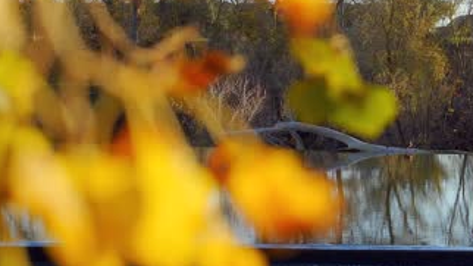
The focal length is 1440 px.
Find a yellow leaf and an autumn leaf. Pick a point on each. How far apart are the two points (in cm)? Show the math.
Yellow leaf: pixel (282, 196), depth ≈ 76.5 cm
Autumn leaf: pixel (204, 71), depth ≈ 77.3 cm
Offset in the image plane ≈ 7.8 cm
Depth offset = 77.3 − 76.5 = 0.8 cm
Distance = √(offset in the image plane² + depth offset²) = √(7.8² + 0.8²) = 7.8 cm
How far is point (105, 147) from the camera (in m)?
0.74
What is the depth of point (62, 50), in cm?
73.7
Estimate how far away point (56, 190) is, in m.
0.70
